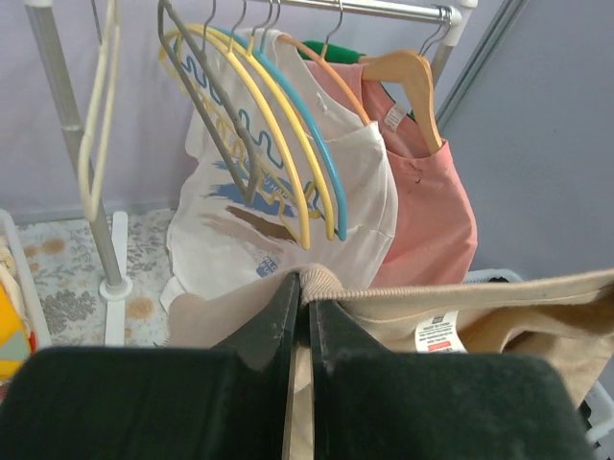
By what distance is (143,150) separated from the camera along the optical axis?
0.728m

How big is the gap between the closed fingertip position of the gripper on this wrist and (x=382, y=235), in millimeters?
356

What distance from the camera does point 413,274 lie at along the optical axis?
2.075 ft

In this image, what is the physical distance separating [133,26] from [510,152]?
2.587 feet

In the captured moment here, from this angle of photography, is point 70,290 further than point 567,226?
No

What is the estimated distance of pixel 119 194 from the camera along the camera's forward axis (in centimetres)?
78.8

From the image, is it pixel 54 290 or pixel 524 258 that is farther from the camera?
pixel 524 258

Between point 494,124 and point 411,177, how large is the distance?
44.3 cm

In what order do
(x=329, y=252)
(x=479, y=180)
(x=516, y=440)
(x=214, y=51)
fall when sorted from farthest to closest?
(x=479, y=180) > (x=329, y=252) > (x=214, y=51) > (x=516, y=440)

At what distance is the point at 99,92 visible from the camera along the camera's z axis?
33.9cm

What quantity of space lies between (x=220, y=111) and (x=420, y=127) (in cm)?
28.5

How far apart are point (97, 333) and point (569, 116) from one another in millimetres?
970

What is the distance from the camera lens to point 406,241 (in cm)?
61.3

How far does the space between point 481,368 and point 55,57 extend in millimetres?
458

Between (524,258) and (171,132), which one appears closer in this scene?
(171,132)

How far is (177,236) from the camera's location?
772 mm

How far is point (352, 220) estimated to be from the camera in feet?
1.656

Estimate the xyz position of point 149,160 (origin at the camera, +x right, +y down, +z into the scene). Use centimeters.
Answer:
(-32.4, -15.1, 75.1)

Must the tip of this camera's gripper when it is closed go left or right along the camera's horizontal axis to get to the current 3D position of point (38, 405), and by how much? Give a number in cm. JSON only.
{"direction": "left", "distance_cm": 1.9}

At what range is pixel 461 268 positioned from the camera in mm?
560

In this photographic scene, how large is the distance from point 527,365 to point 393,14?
508 millimetres

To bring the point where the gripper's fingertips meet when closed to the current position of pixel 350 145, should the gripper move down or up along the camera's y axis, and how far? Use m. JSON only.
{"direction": "up", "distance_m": 0.132}

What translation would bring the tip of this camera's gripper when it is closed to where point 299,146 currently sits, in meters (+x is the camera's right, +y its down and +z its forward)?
(-0.007, -0.121, 0.281)

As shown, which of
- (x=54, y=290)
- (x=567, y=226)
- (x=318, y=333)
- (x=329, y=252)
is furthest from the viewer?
(x=567, y=226)

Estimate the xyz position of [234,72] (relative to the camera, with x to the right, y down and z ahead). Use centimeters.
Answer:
(-8.6, -18.8, 42.7)

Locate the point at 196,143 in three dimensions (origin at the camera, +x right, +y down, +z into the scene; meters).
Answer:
(-0.212, -0.172, 0.695)

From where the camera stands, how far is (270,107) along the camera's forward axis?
0.433 meters
